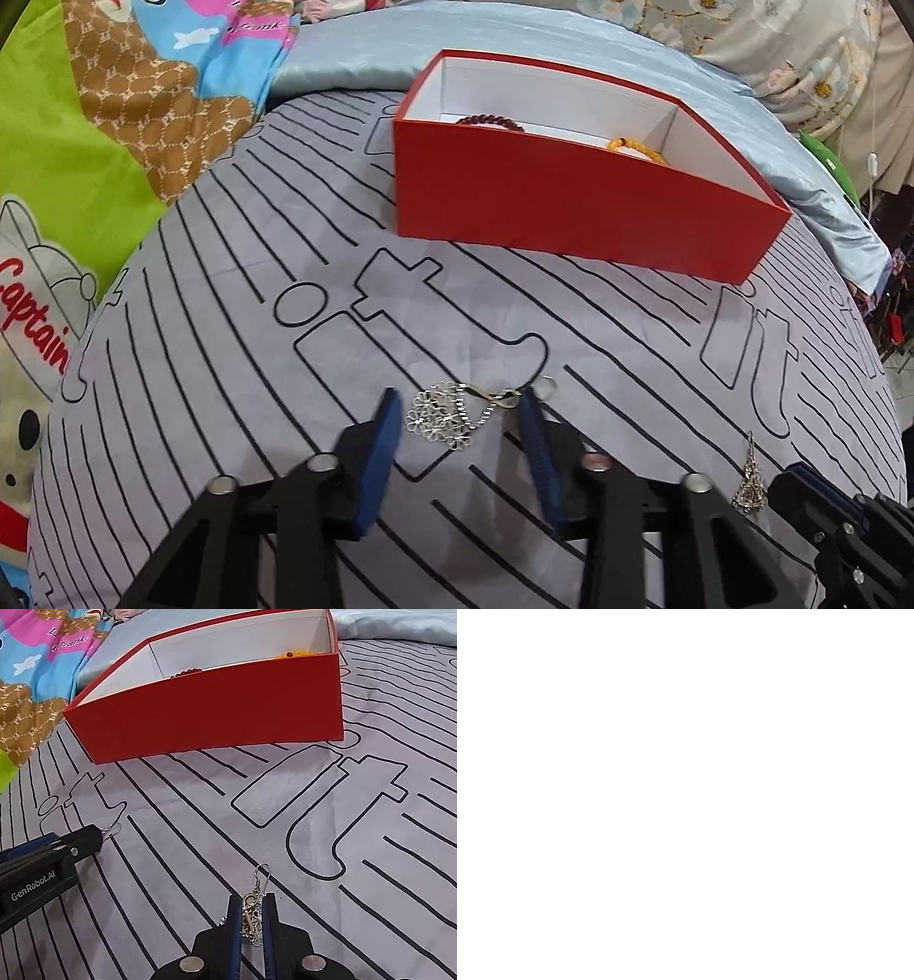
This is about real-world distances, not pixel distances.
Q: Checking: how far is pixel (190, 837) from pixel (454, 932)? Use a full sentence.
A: A straight line from pixel (190, 837) to pixel (454, 932) would be 0.153 m long.
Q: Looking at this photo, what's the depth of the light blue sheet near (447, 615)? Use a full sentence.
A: The depth of the light blue sheet near (447, 615) is 0.306 m.
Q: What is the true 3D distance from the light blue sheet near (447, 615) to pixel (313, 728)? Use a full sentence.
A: The 3D distance between the light blue sheet near (447, 615) and pixel (313, 728) comes to 0.366 m.
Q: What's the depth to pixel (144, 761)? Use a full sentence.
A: Pixel (144, 761) appears at a camera distance of 0.255 m.
